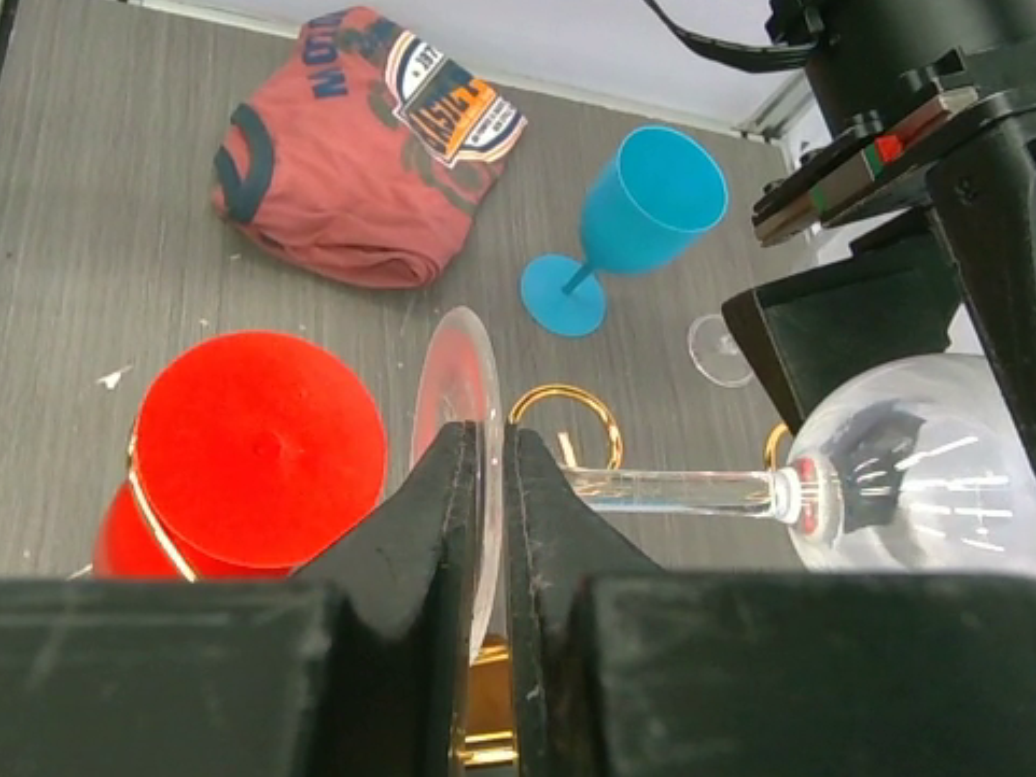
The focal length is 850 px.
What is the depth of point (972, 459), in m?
0.173
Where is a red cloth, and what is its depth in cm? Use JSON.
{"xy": [362, 160], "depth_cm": 61.4}
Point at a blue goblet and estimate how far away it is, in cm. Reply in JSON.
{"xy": [630, 214], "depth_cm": 53.4}
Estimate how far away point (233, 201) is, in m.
0.573
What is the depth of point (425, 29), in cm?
79.2
